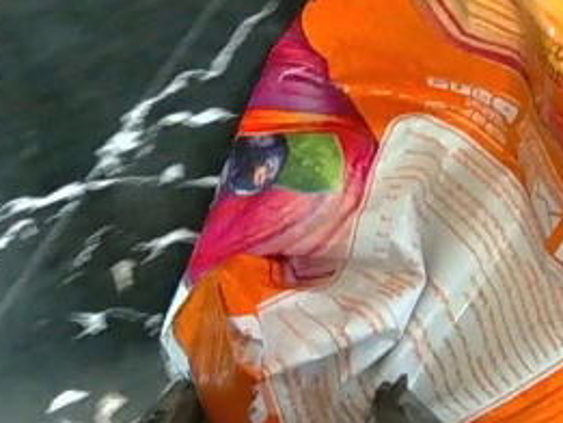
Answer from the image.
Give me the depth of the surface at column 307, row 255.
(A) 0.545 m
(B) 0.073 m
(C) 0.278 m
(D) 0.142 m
D

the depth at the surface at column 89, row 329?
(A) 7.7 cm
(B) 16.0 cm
B

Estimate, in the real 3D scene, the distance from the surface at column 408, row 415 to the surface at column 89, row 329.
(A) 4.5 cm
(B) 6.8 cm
B

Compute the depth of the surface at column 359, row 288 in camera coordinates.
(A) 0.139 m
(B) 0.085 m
A

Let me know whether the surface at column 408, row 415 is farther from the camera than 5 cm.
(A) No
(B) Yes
B

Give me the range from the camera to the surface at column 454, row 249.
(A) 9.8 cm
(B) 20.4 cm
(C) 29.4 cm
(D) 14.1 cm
D

